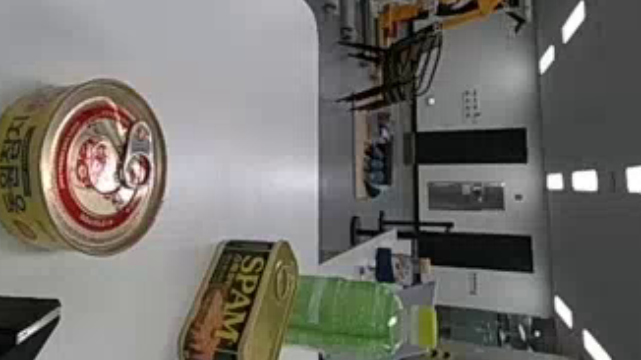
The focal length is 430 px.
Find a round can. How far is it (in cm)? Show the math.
Pixel: (77, 158)
Endpoints: (66, 249), (86, 83)
Apparent size = sqrt((86 - 66)**2 + (249 - 83)**2) = 167 px
Real size ~ 6.8 cm
Depth = focal length * real size / apparent size = 430 * 6.8 / 167 = 17.5 cm
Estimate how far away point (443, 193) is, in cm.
747.5
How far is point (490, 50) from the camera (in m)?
7.21
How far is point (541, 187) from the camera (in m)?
6.87
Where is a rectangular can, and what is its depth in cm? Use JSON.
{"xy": [238, 317], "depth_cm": 27.4}
